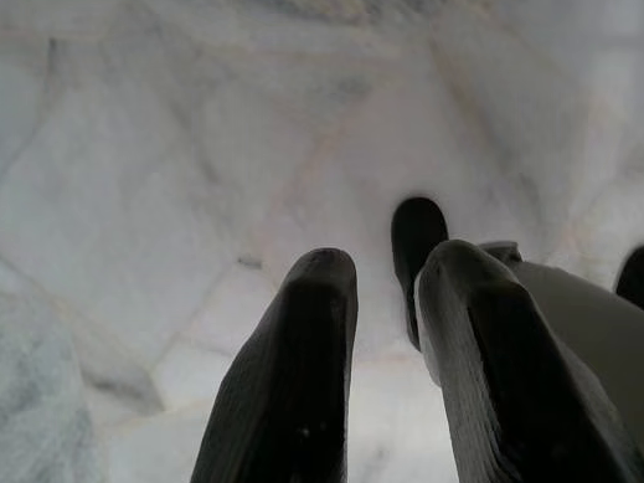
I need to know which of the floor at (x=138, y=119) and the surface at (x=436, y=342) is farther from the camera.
floor at (x=138, y=119)

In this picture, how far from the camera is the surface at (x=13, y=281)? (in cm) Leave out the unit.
70.4

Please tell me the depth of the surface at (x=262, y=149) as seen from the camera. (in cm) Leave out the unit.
64.5

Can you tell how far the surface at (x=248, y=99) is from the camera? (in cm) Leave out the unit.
64.1

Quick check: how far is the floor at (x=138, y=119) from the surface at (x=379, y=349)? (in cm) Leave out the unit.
43.3

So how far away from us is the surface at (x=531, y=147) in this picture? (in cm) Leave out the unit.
60.9

